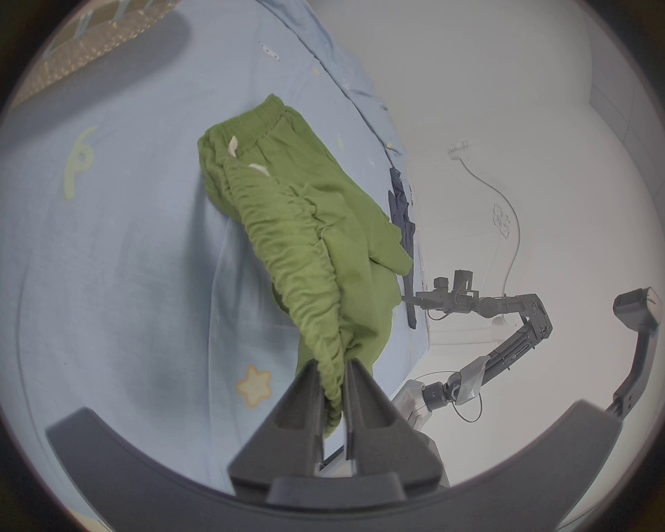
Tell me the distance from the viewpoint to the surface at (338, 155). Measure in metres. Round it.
0.33

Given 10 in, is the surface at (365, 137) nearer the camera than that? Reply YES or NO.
NO

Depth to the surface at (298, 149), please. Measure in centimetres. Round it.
20

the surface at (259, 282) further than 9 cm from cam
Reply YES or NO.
YES

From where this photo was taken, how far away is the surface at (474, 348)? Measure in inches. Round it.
29

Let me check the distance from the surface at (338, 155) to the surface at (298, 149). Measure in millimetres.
159

